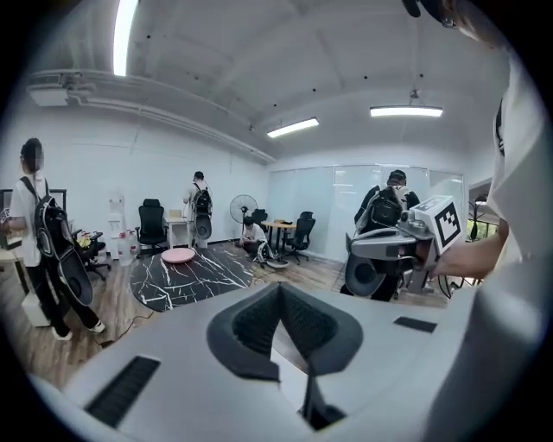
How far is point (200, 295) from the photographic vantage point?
1.701ft

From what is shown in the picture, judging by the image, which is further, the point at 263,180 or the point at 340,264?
the point at 263,180

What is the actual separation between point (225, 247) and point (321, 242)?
2.439 m

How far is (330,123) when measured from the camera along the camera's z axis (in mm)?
2751

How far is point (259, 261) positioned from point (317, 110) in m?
3.571

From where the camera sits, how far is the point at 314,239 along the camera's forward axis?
10.801 feet

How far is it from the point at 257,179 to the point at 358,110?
3262 millimetres

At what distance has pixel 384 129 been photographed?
6.877ft

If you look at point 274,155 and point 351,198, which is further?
point 274,155

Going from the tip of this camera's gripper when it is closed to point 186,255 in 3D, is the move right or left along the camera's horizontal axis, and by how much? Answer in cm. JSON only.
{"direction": "left", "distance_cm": 67.7}

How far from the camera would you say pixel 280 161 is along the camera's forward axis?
3.906 metres

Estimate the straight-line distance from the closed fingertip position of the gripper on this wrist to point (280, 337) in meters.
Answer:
1.322

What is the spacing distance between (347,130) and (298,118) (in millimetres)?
1264

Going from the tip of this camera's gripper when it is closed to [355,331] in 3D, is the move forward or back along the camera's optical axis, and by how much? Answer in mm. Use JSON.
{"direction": "back", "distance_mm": 60}

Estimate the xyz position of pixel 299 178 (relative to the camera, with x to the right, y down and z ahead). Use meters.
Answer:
(0.616, -1.172, 3.518)

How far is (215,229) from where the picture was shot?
3.230m

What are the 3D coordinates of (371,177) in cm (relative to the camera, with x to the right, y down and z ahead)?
(206.2, -94.2, 243.3)

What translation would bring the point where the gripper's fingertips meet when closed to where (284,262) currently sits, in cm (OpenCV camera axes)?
(13.6, 78.6, 236.0)

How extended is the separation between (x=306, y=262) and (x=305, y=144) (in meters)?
3.165

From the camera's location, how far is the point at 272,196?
4.095m

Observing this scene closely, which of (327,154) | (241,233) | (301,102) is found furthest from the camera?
(241,233)

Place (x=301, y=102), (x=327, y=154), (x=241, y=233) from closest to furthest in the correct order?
(x=301, y=102) → (x=327, y=154) → (x=241, y=233)

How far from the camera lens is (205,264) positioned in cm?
82.1

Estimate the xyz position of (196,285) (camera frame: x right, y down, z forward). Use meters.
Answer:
(-0.429, 0.348, 0.586)

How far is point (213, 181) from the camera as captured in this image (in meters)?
3.023

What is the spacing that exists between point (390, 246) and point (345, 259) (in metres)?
3.162
